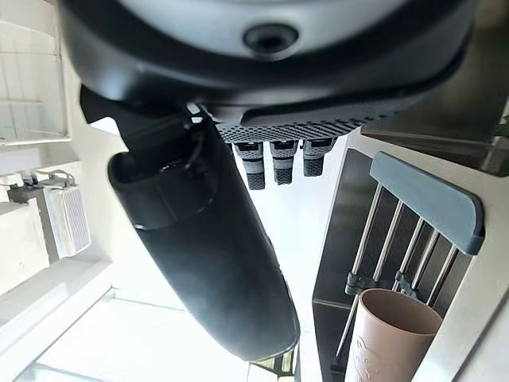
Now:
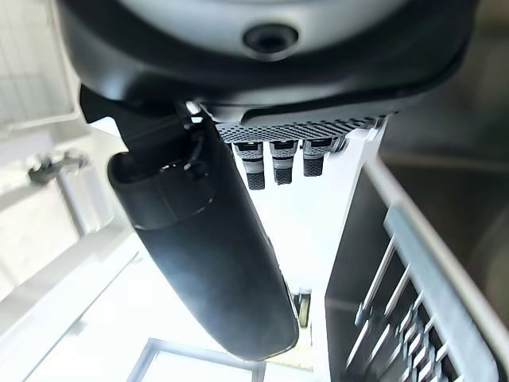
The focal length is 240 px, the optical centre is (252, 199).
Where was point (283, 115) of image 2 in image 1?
on the gripper
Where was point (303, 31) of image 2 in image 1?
on the gripper
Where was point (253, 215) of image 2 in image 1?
on the gripper
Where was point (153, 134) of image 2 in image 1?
on the gripper
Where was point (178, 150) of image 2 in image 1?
on the gripper
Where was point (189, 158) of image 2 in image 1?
on the gripper
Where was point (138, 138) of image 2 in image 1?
on the gripper
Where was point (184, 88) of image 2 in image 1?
on the gripper
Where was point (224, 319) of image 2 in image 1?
on the gripper
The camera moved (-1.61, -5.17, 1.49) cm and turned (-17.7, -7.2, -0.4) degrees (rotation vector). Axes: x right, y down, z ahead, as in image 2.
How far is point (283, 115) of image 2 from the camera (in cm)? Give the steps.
Match in image 1: it moves with the camera, so can't triangulate
Depth by eye: about 6.7 cm
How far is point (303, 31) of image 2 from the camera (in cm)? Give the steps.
Match in image 1: it moves with the camera, so can't triangulate
Depth by eye: about 4.7 cm
